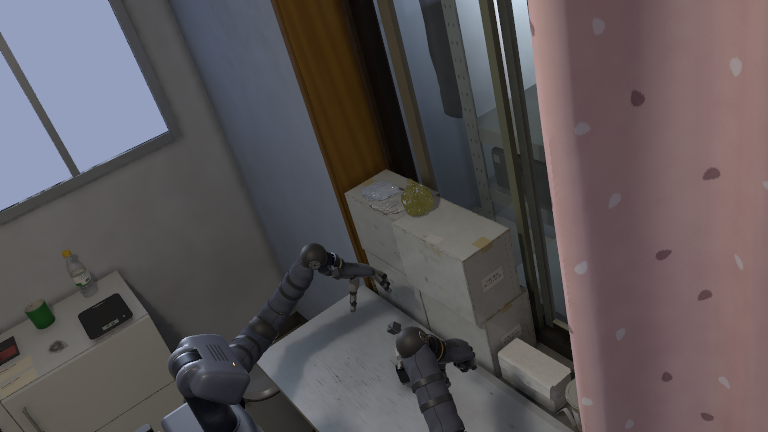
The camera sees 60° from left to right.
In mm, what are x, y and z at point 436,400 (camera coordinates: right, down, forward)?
(108, 381, 1360)

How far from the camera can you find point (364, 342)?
2.123 m

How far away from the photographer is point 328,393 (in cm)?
197.6

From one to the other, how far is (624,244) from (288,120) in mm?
1479

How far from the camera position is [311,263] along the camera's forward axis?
174.6 cm

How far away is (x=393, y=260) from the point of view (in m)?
2.050

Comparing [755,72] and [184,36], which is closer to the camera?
[755,72]

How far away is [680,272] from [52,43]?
229.7 cm

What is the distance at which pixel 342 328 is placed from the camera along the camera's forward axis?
220.7cm

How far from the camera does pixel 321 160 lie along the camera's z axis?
2.141 m

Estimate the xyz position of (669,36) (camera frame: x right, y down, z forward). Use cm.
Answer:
(33.6, -21.1, 77.5)

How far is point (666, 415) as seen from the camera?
111.0 cm

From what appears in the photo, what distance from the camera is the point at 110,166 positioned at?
2.637m

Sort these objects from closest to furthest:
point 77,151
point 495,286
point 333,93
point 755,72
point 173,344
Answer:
point 755,72 → point 495,286 → point 333,93 → point 77,151 → point 173,344

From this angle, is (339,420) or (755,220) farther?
(339,420)

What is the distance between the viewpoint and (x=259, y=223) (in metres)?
3.152

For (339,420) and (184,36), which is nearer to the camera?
(339,420)

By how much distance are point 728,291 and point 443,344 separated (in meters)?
0.677

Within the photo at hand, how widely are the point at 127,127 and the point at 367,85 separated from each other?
1.152m

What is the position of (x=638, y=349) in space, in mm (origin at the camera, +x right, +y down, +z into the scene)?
(396, 208, 1025)

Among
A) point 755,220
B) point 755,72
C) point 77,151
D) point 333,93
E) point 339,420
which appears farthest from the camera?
point 77,151

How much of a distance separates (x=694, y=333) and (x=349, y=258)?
151.2 cm

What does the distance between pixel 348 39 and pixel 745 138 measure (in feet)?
4.540
